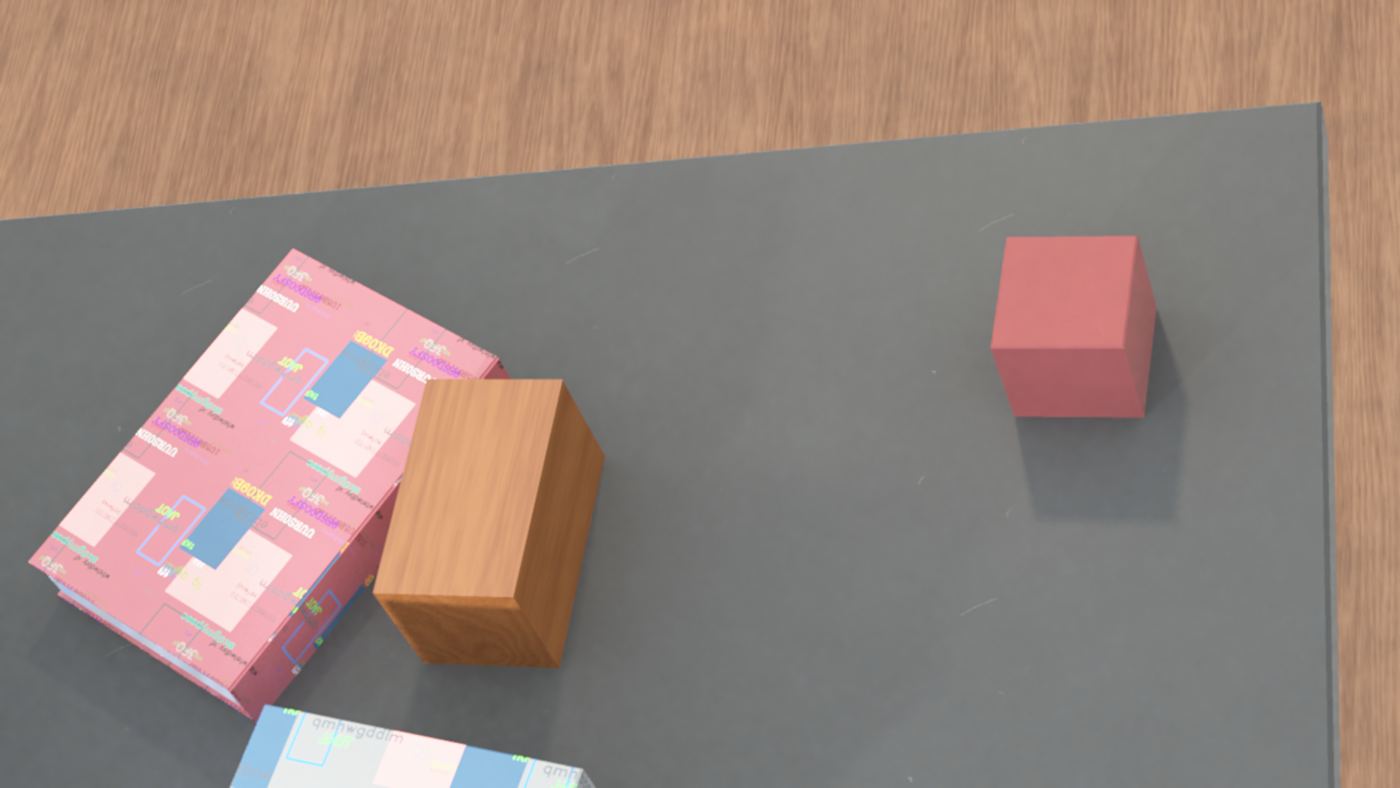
- Let me know the depth of the spot at [1079, 475]. Roughly is fine.
- 1.2 m
- Work out how far the cube seen at [1074, 326] is from the book seen at [260, 485]. Roughly is fine.
- 0.3 m
- Looking at this photo, is the spot at [1098, 103] or the cube seen at [1074, 326] farther from where the picture was taken?
- the spot at [1098, 103]
- Let me know the depth of the spot at [372, 401]. Roughly is fine.
- 1.3 m
